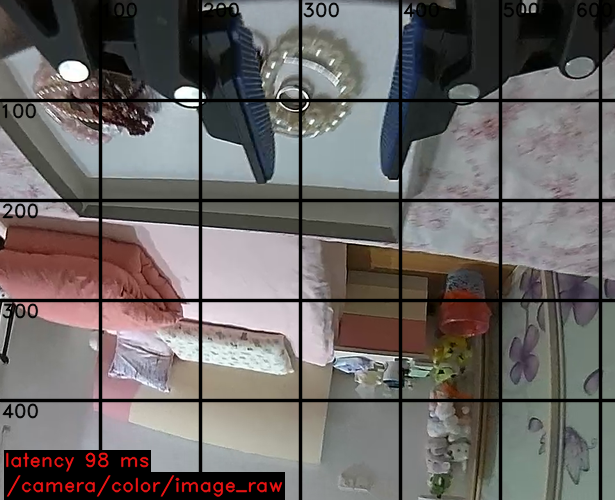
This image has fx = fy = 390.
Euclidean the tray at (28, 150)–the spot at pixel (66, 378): 264.9 cm
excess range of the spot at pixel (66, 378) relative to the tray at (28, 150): 200.1 cm
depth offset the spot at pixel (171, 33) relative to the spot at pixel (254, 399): -202.0 cm
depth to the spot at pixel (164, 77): 7.2 cm
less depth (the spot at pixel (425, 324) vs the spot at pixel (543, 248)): The spot at pixel (543, 248)
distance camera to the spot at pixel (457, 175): 28.3 cm
